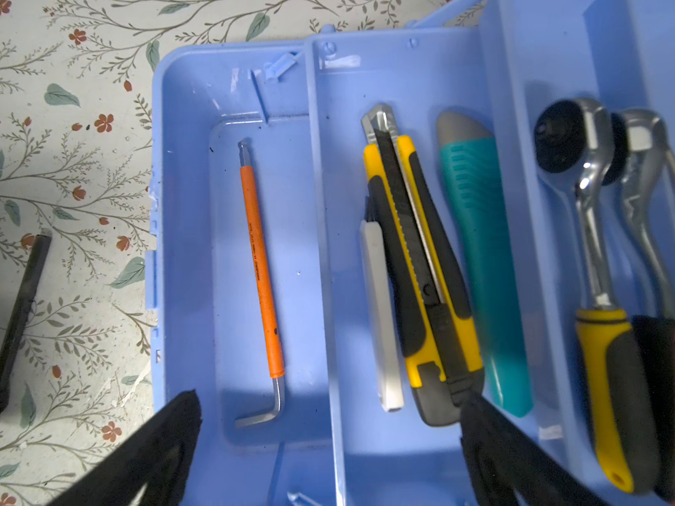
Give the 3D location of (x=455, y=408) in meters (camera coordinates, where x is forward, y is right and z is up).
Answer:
(0.141, 0.057, -0.071)

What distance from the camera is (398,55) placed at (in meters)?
0.16

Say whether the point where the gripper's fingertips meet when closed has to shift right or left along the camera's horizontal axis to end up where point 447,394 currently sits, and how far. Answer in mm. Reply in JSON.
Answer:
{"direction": "right", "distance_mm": 57}

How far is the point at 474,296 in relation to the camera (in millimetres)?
156

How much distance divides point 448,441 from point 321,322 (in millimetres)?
112

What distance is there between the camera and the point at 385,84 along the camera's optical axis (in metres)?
0.17

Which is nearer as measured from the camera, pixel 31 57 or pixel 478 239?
pixel 478 239

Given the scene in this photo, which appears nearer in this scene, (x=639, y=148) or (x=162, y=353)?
(x=639, y=148)

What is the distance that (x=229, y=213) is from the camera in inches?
9.15

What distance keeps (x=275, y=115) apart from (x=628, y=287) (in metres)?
0.24

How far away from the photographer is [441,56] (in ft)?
0.54

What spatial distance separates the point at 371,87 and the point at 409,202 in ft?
0.24

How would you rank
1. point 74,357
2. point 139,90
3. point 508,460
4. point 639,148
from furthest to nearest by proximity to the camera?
point 139,90
point 74,357
point 639,148
point 508,460

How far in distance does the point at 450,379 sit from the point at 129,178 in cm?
27.5

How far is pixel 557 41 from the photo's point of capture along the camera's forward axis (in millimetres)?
143

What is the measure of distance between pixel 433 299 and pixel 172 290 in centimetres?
14.8

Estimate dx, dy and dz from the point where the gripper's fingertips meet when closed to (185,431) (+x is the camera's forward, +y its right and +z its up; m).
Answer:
(-0.012, -0.041, -0.001)

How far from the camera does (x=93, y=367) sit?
0.725ft

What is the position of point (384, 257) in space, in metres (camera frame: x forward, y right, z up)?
(0.144, 0.024, -0.002)

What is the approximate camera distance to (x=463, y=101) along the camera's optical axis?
0.17 m

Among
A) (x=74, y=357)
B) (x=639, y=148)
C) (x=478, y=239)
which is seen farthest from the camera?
(x=74, y=357)

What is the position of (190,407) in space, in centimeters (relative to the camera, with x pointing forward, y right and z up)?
(8.5, -4.5, -4.4)

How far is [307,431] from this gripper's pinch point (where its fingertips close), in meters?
0.15

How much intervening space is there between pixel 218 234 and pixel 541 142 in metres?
0.22

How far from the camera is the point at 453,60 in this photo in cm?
16.7

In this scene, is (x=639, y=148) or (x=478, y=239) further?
(x=478, y=239)

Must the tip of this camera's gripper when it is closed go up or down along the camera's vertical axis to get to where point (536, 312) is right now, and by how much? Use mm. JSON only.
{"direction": "up", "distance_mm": 26}
